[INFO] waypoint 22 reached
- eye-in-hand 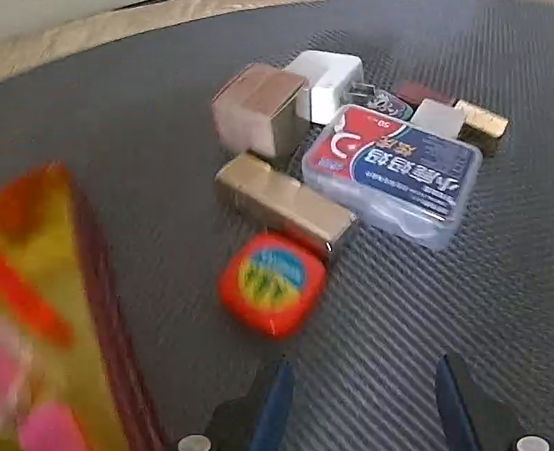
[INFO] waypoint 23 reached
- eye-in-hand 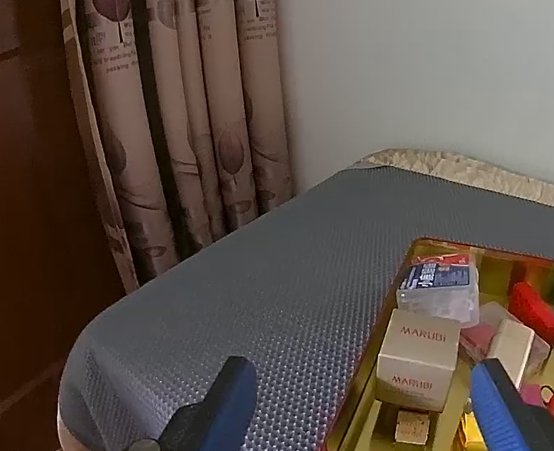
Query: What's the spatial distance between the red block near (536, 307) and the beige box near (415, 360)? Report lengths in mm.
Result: 157mm
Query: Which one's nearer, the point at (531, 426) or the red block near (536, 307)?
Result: the point at (531, 426)
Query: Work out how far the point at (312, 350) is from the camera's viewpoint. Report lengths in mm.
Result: 356mm
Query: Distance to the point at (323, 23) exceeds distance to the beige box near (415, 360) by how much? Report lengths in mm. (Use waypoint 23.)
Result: 561mm
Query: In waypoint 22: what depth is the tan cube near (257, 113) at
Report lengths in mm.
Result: 244mm
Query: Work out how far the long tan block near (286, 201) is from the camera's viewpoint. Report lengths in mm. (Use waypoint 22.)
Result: 238mm
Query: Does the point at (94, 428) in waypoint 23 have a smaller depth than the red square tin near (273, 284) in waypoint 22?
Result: no
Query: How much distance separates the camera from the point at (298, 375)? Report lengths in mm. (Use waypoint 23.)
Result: 334mm
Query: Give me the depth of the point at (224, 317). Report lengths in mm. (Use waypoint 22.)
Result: 225mm
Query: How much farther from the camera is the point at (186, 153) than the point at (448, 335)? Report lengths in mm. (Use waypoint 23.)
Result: 568mm
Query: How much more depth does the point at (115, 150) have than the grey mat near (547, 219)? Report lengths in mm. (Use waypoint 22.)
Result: 68mm
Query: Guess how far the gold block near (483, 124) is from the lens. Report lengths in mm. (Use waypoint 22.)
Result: 253mm
